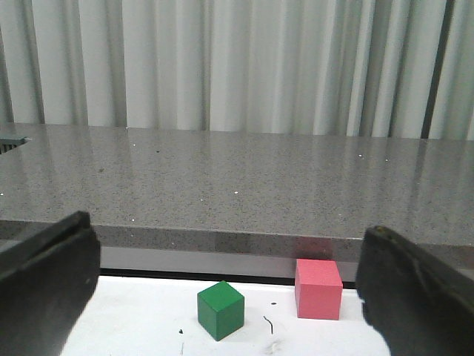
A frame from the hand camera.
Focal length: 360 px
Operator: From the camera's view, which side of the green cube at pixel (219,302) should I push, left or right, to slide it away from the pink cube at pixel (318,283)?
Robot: right
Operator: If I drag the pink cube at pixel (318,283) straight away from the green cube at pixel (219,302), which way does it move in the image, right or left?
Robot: right
